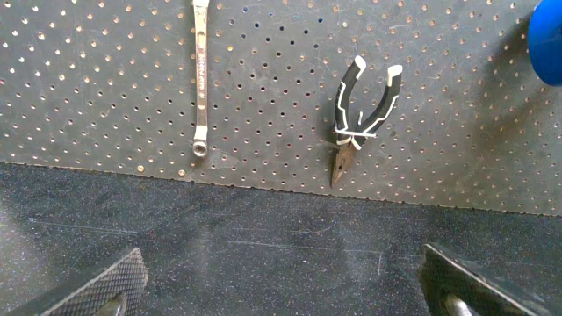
Query: Locate a slim silver wrench and estimate the distance from the camera (millimeters). Answer N/A if you can't see it.
Result: x=201, y=79, 308 mm
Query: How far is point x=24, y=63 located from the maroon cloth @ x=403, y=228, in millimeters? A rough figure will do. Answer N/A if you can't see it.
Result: N/A
